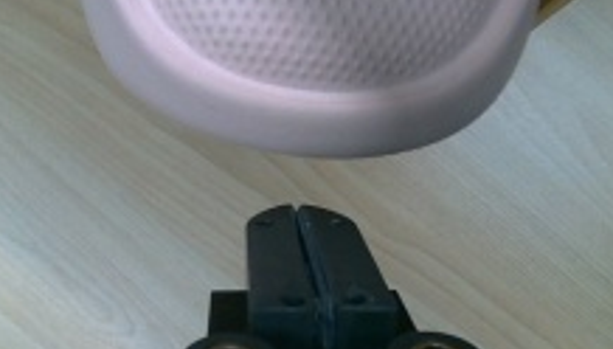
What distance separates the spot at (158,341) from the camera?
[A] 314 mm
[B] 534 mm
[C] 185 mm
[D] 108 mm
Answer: [A] 314 mm
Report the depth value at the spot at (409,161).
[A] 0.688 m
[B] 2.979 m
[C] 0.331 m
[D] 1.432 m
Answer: [C] 0.331 m
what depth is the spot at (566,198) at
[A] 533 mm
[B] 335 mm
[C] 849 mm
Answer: [B] 335 mm
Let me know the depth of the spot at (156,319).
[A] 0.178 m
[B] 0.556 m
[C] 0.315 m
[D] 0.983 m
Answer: [C] 0.315 m
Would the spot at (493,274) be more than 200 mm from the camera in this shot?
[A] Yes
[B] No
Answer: [A] Yes
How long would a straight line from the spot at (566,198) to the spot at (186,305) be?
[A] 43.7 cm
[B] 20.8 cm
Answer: [B] 20.8 cm
